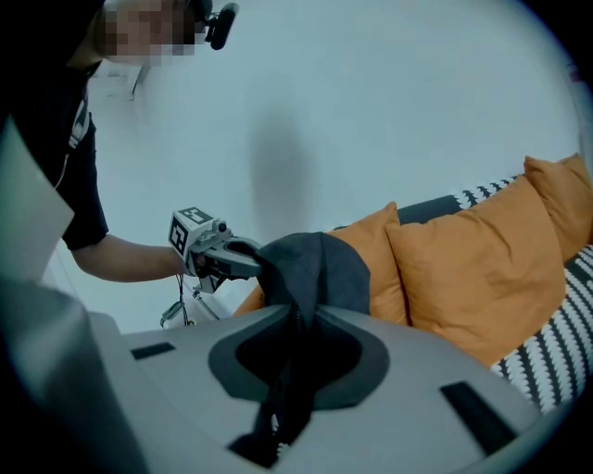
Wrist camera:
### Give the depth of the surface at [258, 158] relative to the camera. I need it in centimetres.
around 52.0 centimetres

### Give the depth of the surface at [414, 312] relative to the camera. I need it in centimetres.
around 21.7 centimetres

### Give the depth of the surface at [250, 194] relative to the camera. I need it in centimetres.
around 60.4 centimetres

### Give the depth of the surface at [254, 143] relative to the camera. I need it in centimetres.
around 50.0 centimetres

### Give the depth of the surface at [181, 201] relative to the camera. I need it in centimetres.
around 84.8 centimetres

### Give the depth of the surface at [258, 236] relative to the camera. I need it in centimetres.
around 66.8 centimetres

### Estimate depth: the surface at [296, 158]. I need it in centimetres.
around 46.9 centimetres

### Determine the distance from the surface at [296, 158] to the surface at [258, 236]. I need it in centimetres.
around 39.2 centimetres

